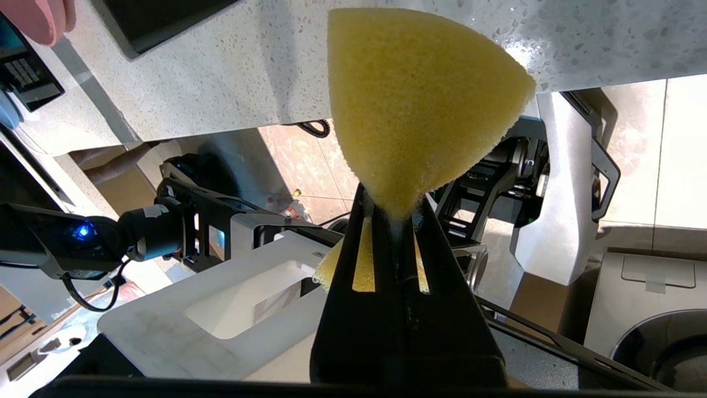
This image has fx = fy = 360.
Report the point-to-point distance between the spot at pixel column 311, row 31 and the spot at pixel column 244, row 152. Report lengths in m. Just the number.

1.922

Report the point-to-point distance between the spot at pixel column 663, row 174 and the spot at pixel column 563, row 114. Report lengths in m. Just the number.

0.420

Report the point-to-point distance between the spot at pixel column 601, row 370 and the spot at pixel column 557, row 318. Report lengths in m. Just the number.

0.831

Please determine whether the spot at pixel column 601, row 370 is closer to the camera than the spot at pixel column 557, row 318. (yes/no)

yes

